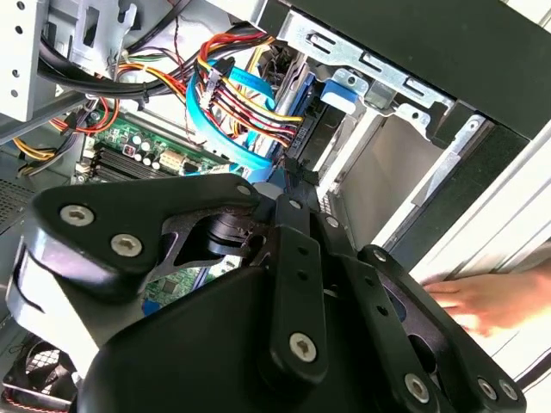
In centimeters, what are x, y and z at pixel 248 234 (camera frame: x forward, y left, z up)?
(11.6, 0.9, -1.0)

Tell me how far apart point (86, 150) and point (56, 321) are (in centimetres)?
28.5

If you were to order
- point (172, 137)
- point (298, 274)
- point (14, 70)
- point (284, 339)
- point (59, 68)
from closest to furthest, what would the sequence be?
1. point (284, 339)
2. point (298, 274)
3. point (14, 70)
4. point (59, 68)
5. point (172, 137)

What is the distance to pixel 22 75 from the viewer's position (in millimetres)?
157

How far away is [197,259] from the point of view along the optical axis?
0.371 feet

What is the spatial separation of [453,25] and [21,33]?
18.1 centimetres

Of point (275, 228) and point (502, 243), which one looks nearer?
point (275, 228)

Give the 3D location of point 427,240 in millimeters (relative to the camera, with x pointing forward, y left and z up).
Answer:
(182, -82, -19)

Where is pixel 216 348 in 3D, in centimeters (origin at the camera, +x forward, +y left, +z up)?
(6.4, 1.1, -2.7)

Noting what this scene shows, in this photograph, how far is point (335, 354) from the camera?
0.075 metres

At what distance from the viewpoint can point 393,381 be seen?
2.56 inches

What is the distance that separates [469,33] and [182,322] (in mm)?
146

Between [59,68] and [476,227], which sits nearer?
[59,68]

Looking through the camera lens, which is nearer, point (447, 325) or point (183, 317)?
point (183, 317)

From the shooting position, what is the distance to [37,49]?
0.156 m

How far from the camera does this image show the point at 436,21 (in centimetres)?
13.0

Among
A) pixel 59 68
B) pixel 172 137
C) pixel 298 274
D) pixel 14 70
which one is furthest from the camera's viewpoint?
pixel 172 137

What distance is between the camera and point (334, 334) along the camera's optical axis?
0.267 feet

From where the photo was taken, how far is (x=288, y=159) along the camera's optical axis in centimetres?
16.8

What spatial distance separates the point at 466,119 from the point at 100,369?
16.5 cm

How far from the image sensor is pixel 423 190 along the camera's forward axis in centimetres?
17.3

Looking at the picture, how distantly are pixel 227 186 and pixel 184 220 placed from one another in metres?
0.023

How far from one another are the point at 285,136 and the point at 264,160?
0.016 metres
